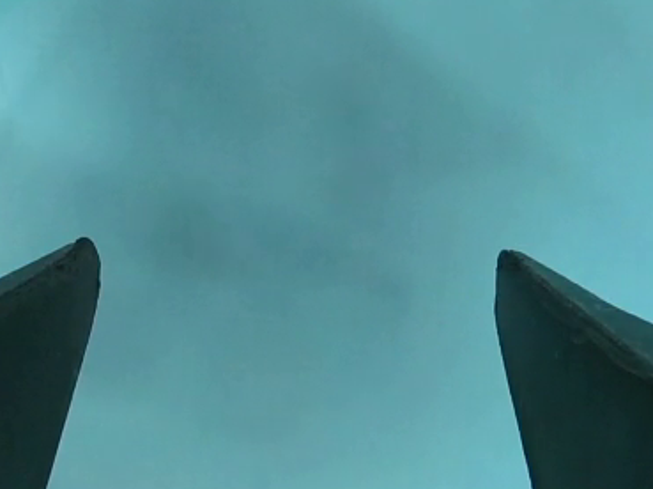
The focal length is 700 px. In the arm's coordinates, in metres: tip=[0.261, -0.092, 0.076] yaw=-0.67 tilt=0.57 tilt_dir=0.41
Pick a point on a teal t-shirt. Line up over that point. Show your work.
Teal t-shirt: at (501, 16)
Where the gripper would land: (239, 157)
Error right in the image ≈ 0.082 m
Error up in the image ≈ 0.040 m
Image right, in the arm's axes = (cos(yaw), sin(yaw)) = (cos(-0.67), sin(-0.67)) = (0.784, -0.621)
Image up, in the arm's axes = (-sin(yaw), cos(yaw)) = (0.621, 0.784)
Move = error right × image right + error up × image up = 0.082 × (0.784, -0.621) + 0.040 × (0.621, 0.784) = (0.089, -0.020) m
New position = tip + move = (0.261, -0.092) + (0.089, -0.020) = (0.350, -0.112) m
Distance to move = √(0.089² + (-0.020)²) = 0.091 m
Lined up already (within 0.02 m)? 0.091 ≥ 0.02, so no
